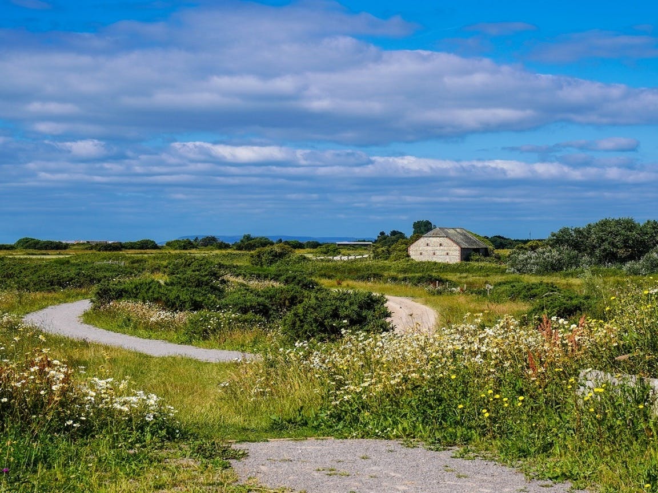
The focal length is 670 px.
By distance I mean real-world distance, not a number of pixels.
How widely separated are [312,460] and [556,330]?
5044mm

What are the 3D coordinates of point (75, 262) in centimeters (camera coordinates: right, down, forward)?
(-1606, 103, 4278)

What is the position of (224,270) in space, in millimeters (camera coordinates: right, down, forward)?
(-5579, 1269, 36125)

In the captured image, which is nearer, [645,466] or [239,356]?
[645,466]

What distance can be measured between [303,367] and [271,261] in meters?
44.2

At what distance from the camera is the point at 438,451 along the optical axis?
6605 mm

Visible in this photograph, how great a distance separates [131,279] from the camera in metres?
27.8

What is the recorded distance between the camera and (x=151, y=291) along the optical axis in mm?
23859

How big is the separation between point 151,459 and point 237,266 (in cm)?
3544

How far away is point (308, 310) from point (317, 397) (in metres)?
6.49

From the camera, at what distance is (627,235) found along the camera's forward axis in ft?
170

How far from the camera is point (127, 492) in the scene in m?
5.14

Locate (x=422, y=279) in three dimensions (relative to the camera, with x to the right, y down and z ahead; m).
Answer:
(5.59, 1.97, 40.44)

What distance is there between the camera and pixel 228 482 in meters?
5.48

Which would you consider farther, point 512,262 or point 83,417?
point 512,262

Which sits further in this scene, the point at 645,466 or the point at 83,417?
the point at 83,417

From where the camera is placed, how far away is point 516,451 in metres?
6.34

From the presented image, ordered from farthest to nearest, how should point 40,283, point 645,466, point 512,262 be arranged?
point 512,262 > point 40,283 > point 645,466

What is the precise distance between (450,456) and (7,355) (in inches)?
341

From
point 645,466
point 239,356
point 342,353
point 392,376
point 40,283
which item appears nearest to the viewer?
point 645,466

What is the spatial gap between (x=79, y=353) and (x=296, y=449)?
29.9 ft

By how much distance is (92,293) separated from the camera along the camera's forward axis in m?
24.9

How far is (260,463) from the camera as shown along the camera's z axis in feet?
20.0
